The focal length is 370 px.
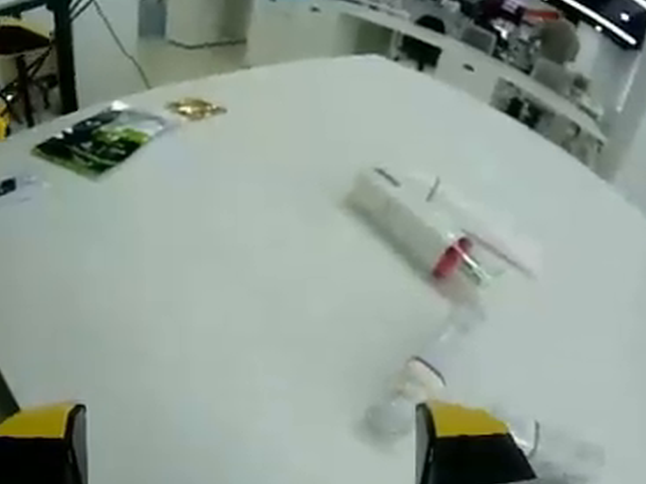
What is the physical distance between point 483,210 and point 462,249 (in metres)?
0.172

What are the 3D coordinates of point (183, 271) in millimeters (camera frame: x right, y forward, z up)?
(-102, 260, -22)

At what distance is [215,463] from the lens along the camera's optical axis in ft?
0.554

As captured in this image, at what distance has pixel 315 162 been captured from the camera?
43.0 centimetres

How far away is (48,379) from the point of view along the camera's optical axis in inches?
6.51

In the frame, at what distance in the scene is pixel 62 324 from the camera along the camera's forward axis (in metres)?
0.195

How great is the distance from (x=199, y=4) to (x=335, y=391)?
3.830 m

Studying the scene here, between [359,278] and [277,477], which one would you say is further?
[359,278]

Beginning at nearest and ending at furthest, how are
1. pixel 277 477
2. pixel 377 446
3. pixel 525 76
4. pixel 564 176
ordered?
pixel 277 477, pixel 377 446, pixel 564 176, pixel 525 76

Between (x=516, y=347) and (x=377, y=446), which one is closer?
(x=377, y=446)

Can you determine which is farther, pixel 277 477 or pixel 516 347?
pixel 516 347

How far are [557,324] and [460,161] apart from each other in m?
0.316

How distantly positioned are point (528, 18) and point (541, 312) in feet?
17.192

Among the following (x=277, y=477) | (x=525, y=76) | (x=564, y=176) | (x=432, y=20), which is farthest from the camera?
(x=432, y=20)

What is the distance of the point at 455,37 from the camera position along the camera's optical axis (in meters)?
3.519

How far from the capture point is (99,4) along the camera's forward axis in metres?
1.364

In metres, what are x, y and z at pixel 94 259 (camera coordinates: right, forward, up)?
(-0.170, 0.241, -0.013)

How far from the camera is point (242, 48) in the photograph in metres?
3.497

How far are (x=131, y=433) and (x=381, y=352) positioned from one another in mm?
172

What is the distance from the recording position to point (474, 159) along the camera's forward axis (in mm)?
593

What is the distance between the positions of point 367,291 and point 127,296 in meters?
0.182

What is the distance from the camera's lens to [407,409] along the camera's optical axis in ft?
0.664

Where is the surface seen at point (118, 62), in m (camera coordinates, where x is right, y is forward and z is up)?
(-1.090, 1.678, 1.025)
